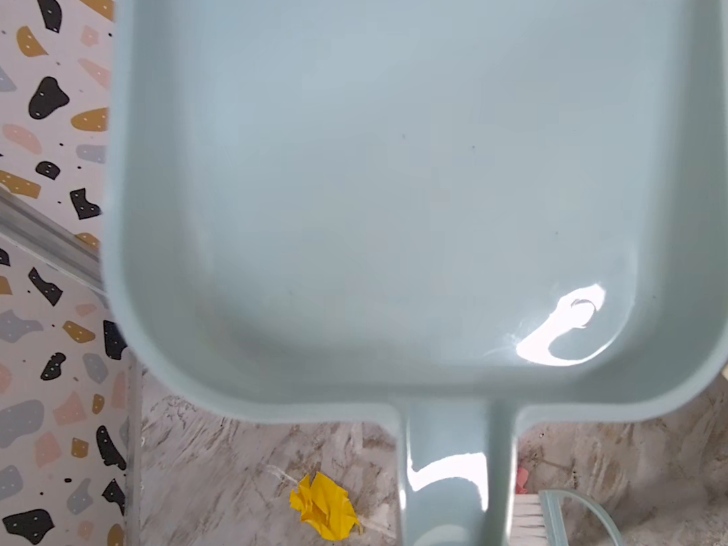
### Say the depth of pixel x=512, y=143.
10.3 centimetres

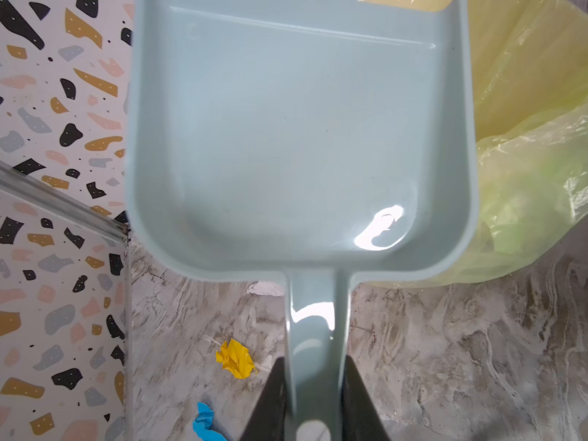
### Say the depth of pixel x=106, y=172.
56.6 centimetres

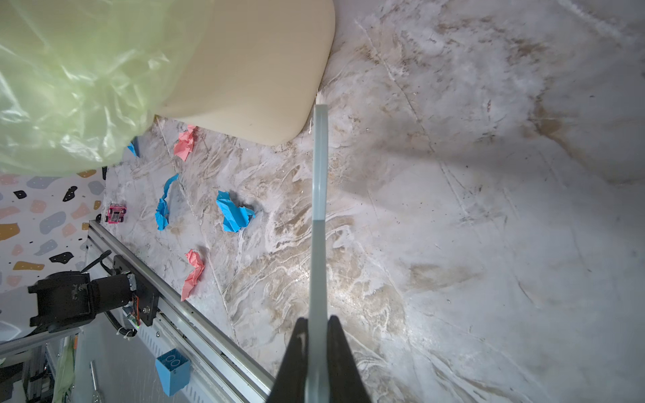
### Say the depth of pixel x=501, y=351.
18.1 centimetres

